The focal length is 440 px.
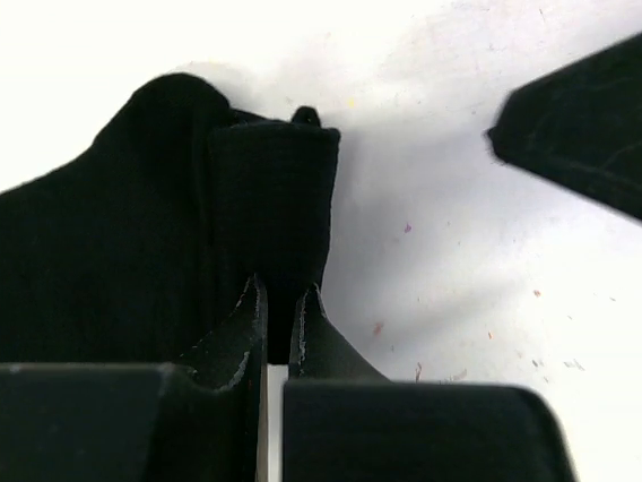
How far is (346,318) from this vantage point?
17.5 cm

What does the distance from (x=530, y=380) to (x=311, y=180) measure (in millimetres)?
140

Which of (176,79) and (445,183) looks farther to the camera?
(445,183)

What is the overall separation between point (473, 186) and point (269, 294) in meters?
0.099

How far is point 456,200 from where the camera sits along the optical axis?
0.180 metres

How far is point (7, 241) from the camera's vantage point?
5.22 inches

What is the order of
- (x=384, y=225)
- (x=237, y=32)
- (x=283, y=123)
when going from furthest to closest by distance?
(x=384, y=225)
(x=237, y=32)
(x=283, y=123)

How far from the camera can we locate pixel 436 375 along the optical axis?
18.7 cm

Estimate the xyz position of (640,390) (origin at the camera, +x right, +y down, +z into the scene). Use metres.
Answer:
(0.151, 0.071, 0.213)

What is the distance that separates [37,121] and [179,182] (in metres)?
0.052

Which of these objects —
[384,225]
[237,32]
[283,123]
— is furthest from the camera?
[384,225]

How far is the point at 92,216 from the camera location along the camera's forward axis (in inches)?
5.38

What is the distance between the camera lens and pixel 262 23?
0.155 metres

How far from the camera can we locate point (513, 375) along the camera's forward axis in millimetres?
196

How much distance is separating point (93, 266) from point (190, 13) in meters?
0.091

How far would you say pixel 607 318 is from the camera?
0.204m

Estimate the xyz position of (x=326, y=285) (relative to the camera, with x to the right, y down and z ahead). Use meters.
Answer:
(0.002, 0.017, 0.171)

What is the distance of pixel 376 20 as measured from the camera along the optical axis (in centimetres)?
16.4

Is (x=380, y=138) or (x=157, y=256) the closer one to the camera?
(x=157, y=256)

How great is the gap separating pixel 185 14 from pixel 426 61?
9.0 centimetres

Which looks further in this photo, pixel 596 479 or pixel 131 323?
pixel 596 479

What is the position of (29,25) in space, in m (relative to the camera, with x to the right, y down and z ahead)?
(-0.094, -0.070, 0.138)
